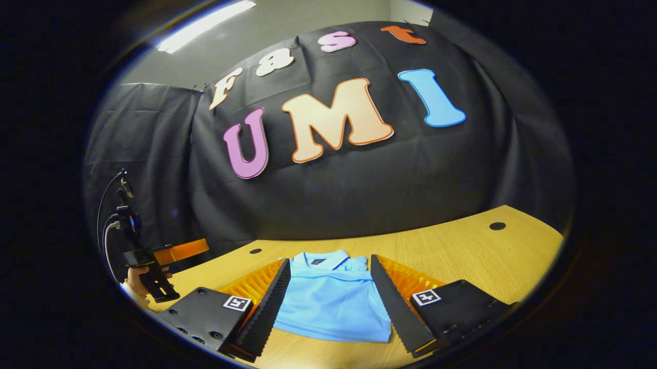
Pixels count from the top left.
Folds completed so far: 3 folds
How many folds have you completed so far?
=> I have completed 3 folds so far.
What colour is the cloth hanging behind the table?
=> Black
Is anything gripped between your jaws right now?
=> Nothing clearly gripped
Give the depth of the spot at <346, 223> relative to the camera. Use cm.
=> 55.9 cm
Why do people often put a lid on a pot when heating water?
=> A lid keeps heat and steam in, so the water boils sooner.
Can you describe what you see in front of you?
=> A light blue shirt lies on a wooden table between two gripper jaws, with a dark curtain behind it bearing colourful letters that spell "Fast UMI", and another gripper is held at the left.
